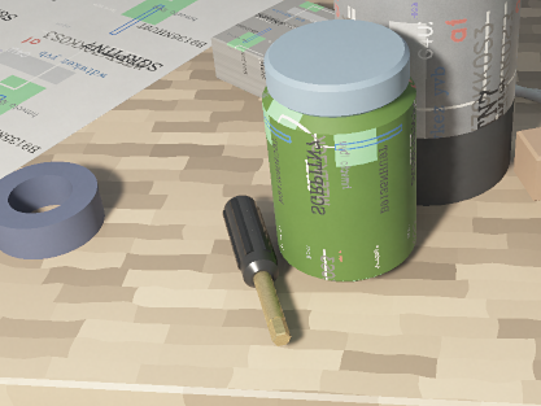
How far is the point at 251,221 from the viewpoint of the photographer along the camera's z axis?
1.533 feet

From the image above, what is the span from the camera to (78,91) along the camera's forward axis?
615 mm

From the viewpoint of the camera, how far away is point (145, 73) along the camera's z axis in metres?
0.626

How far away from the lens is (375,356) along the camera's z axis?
16.26 inches

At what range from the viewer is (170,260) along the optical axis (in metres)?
0.476

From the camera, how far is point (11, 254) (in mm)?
490
